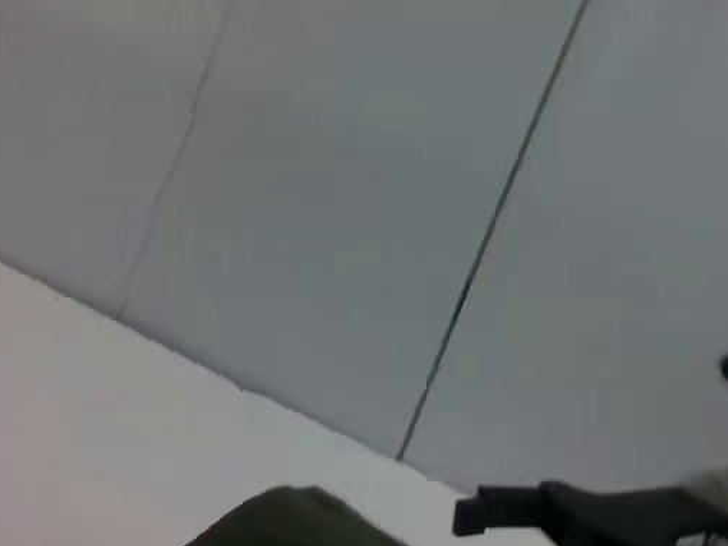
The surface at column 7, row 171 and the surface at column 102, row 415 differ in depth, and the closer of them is the surface at column 102, row 415.
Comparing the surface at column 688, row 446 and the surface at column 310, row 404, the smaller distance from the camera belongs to the surface at column 688, row 446.
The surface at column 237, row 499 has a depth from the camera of 613 mm.
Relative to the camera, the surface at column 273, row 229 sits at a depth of 928 mm.
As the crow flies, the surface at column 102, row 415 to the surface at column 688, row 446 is 500 mm.
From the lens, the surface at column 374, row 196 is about 890 mm away.
